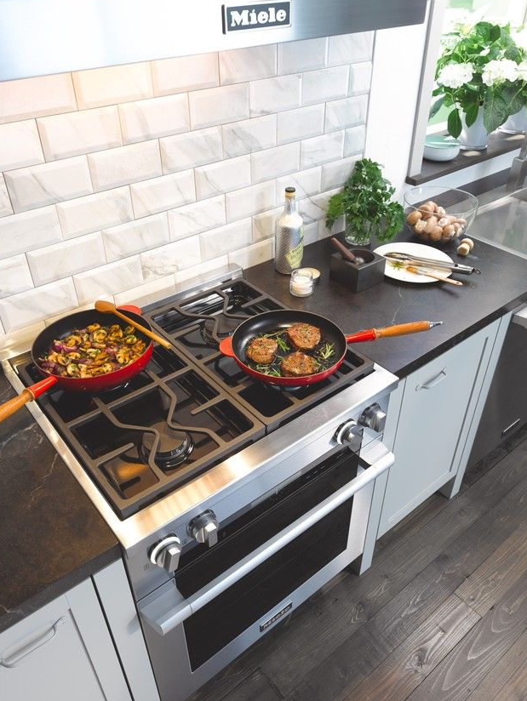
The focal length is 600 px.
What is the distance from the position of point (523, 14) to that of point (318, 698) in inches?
116

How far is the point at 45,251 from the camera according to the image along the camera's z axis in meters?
1.50

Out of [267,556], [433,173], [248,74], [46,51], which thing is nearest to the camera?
[46,51]

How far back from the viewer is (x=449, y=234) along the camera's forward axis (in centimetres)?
207

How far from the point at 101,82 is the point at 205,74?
295 mm

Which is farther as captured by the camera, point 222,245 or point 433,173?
point 433,173

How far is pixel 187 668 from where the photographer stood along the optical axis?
1.52 metres

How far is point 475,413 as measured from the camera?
210 centimetres

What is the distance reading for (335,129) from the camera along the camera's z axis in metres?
1.98

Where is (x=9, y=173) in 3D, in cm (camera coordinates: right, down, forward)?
(-57, -40, 136)

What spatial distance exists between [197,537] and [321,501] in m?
0.42

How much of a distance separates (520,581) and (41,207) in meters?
1.96

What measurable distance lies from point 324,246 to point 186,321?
0.65 metres

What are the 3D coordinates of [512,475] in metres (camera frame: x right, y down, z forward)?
(1.03, 0.52, 2.50)

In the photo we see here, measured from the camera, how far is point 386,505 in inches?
77.9

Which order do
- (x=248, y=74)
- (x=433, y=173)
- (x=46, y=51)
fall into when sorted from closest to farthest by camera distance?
(x=46, y=51), (x=248, y=74), (x=433, y=173)

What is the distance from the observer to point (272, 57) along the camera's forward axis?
5.54ft

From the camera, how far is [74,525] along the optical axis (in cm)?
115

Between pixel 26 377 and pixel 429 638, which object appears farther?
pixel 429 638

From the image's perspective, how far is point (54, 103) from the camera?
1.35 m

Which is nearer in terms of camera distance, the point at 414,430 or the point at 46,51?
the point at 46,51

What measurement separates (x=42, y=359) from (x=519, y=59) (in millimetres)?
2109

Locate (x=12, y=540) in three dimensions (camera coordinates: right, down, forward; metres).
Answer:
(-0.48, 0.36, 1.12)
